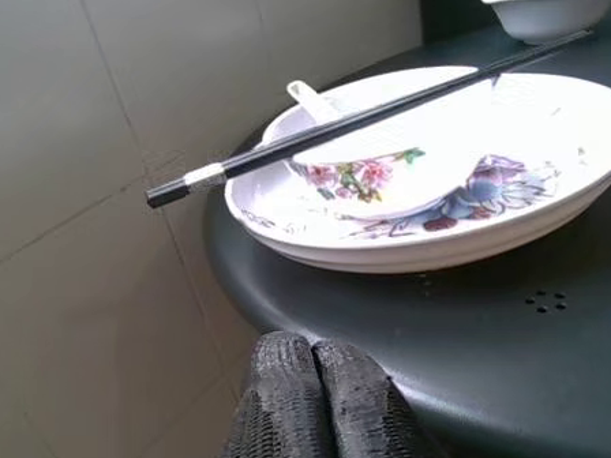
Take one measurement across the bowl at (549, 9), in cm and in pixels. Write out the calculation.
True size: about 9.9 cm
Opposite edges: (494, 9), (608, 9)
Size in the image = 608 - 494 = 114 px
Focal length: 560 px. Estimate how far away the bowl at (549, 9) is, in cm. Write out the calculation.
Depth = focal length * true size / size in the image = 560 * 9.9 / 114 = 48.6 cm
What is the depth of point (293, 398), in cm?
7.1
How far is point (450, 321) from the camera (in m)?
0.235
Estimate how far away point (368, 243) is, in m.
0.235
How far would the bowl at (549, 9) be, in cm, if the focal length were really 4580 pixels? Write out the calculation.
Depth = focal length * true size / size in the image = 4580 * 9.9 / 114 = 397.7 cm
